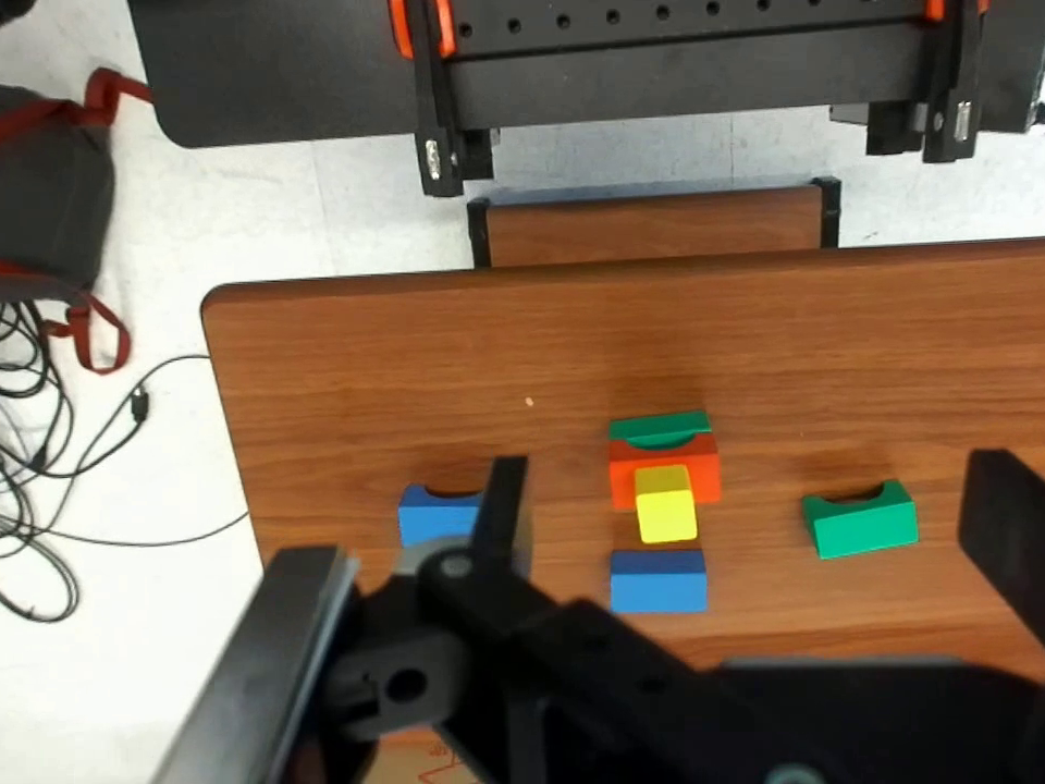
Q: Grasp planning: width of the yellow block near (667, 505), in centimetres?
A: 3.1 cm
Q: Let me know the depth of the arched blue block near (435, 515). Measure in centimetres.
A: 48.1 cm
Q: In this picture, how far from the camera is the yellow block near (667, 505), in centimetres?
A: 40.7 cm
